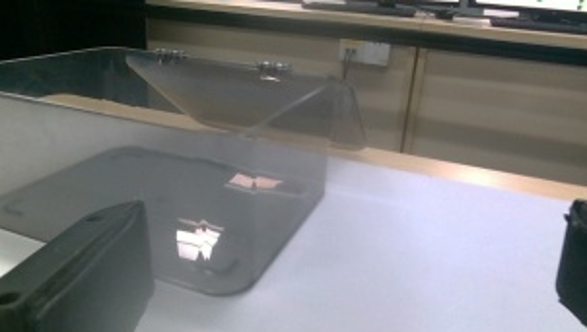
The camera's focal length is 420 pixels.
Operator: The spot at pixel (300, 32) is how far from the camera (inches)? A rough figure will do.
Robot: 46 inches.
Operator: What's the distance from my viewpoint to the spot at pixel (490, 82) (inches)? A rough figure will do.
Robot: 54 inches.
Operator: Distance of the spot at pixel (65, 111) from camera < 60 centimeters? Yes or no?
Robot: Yes.
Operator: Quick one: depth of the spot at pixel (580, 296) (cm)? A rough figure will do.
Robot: 7 centimeters.
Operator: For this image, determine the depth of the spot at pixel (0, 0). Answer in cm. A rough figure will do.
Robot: 139 centimeters.
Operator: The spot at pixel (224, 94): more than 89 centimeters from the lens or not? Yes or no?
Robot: No.
